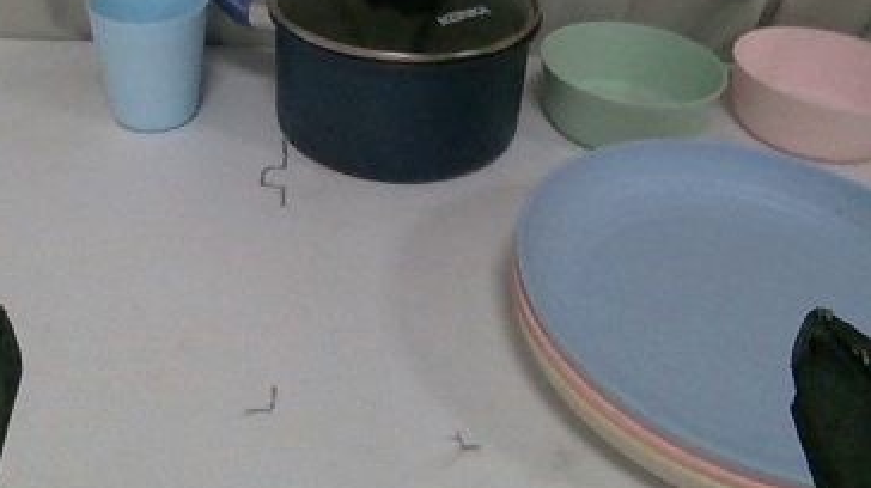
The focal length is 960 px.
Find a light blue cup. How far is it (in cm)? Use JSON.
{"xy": [159, 89], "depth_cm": 60.7}
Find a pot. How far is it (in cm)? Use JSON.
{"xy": [407, 5], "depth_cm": 57.4}
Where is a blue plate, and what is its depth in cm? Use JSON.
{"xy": [673, 257], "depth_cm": 49.8}
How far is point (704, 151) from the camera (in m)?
0.532
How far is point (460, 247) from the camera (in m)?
0.526
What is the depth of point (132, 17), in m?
0.639
